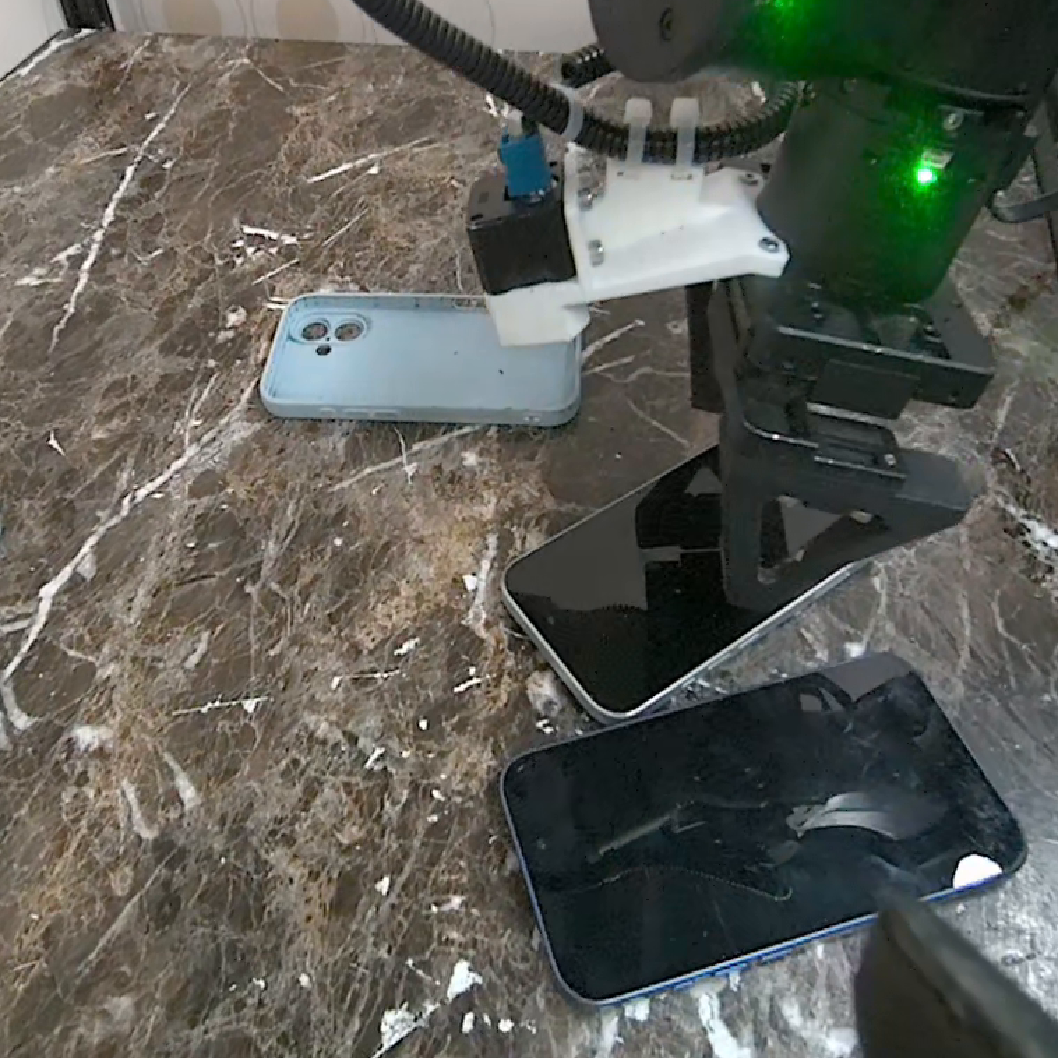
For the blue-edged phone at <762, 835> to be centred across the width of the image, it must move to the left.
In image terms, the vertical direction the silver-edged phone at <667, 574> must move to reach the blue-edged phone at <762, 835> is down.
